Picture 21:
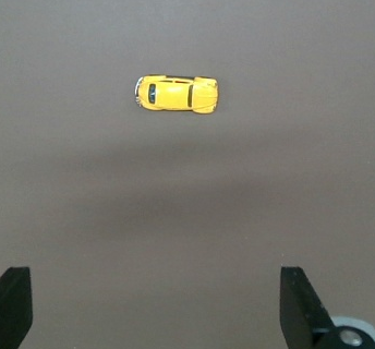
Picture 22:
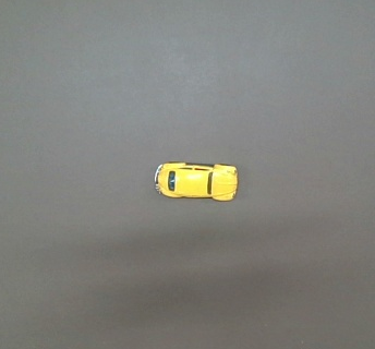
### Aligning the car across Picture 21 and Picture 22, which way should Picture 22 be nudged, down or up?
Up.

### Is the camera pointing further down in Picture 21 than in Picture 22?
Yes.

